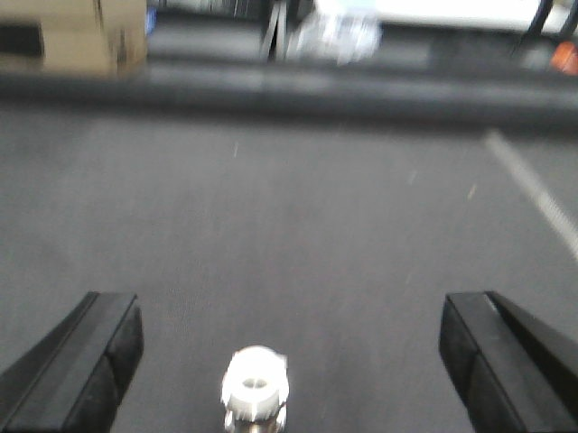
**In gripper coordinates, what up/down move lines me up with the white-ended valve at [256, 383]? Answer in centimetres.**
down: 17.3 centimetres

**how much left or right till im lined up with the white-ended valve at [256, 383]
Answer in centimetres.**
left: 2.2 centimetres

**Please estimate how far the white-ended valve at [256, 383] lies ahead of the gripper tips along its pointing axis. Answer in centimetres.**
approximately 16.0 centimetres

